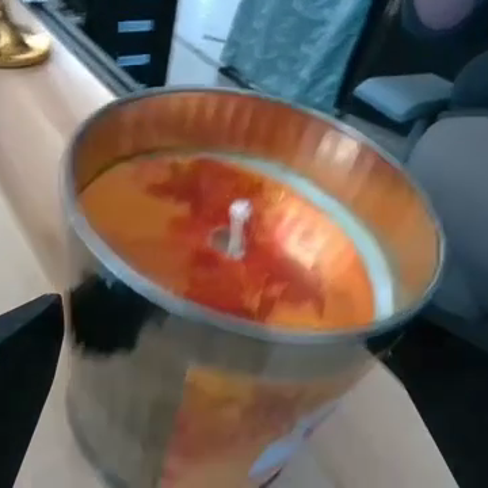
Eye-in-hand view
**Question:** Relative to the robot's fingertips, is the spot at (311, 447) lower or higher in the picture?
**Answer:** lower

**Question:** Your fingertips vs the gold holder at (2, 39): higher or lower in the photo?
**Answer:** lower

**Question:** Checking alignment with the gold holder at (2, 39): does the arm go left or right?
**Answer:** left

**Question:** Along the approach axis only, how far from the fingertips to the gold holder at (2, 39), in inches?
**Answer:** 8.9

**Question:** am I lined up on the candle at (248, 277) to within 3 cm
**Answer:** yep

